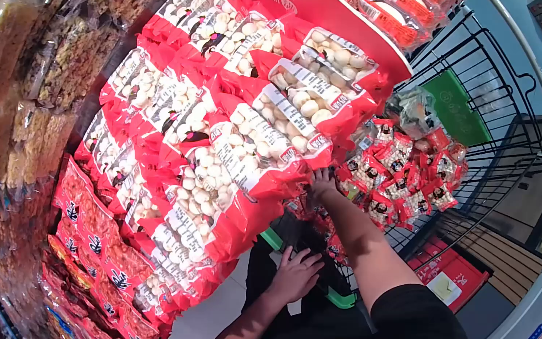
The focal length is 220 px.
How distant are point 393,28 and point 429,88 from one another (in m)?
0.554

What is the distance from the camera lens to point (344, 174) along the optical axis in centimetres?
66.9

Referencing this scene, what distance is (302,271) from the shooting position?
483mm

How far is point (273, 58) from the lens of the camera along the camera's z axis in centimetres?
16.8

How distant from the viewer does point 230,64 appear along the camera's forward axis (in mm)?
183

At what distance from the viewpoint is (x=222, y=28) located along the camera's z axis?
7.67 inches

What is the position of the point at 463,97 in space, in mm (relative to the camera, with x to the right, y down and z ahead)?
(550, -210, 441)

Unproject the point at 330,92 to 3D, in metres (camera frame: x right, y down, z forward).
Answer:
(0.044, -0.058, 0.157)

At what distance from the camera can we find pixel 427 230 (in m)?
1.058

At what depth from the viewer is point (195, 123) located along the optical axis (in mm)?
210

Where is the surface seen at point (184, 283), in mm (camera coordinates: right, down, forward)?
(-94, 119, 201)

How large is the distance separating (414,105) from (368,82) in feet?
1.837

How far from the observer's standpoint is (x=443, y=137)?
53.3 cm

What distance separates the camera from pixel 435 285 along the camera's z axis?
0.737 meters

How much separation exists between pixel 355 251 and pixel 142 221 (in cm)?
35.8

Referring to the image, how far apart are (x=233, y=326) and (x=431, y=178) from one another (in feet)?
2.229

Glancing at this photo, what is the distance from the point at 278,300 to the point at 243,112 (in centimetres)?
42.8
